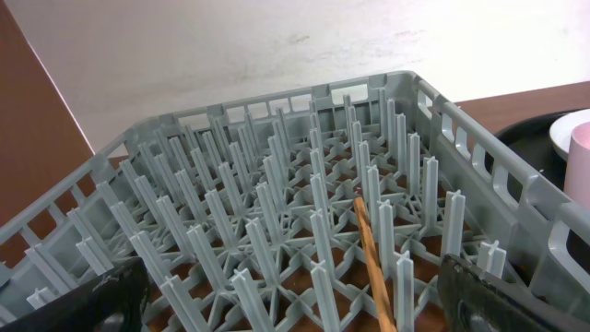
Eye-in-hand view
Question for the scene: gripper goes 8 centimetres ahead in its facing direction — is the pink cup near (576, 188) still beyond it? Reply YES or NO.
YES
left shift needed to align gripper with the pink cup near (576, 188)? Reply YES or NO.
NO
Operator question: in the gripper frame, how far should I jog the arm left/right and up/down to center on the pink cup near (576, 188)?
25.2 centimetres to the right, then 6.2 centimetres down
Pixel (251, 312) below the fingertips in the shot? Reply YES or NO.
YES
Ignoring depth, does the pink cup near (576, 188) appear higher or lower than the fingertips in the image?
higher
